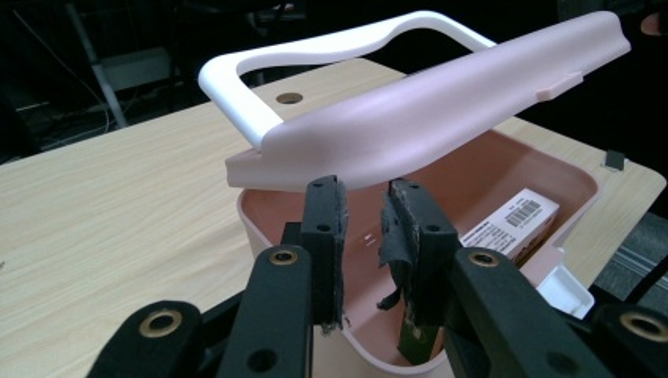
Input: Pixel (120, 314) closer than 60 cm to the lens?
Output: yes
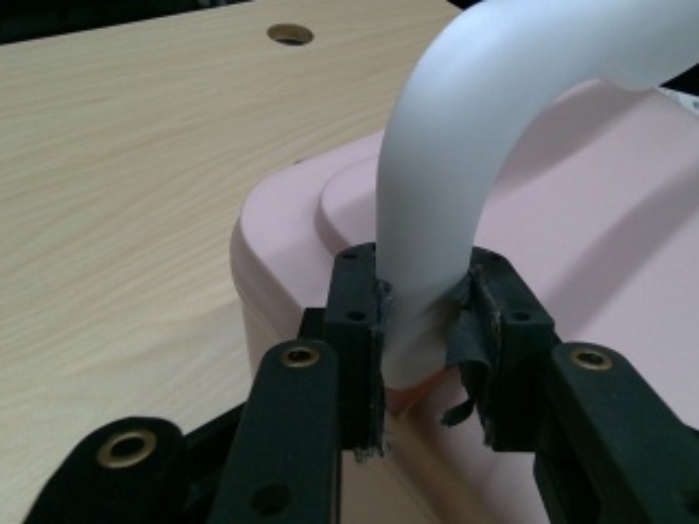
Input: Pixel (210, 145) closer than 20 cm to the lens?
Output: no
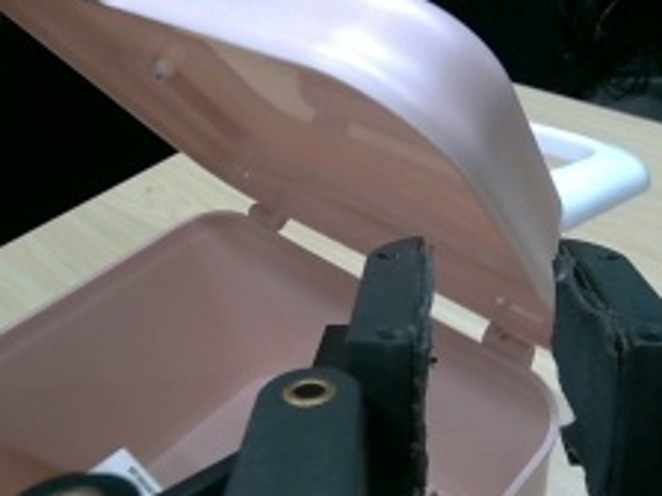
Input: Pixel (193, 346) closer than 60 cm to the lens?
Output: yes
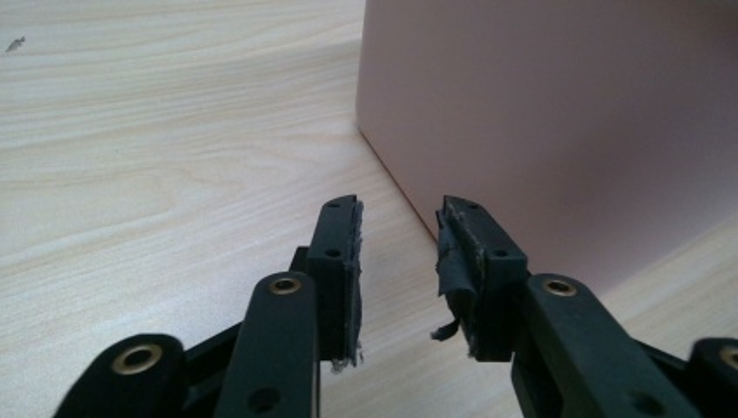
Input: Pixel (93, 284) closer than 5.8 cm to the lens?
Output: no
